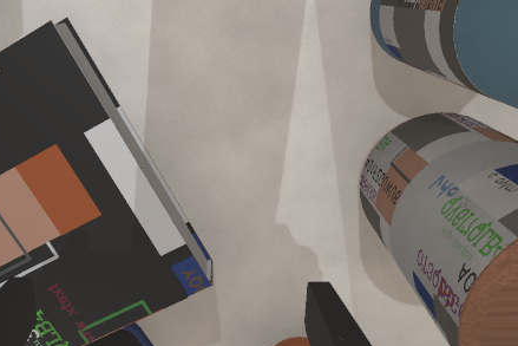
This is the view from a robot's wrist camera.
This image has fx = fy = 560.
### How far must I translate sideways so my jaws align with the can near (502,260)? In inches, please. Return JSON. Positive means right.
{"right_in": 3.4}

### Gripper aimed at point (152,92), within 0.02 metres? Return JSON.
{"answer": false}

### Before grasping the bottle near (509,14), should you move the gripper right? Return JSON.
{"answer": true}

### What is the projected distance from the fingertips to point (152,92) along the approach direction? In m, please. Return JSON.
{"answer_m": 0.107}

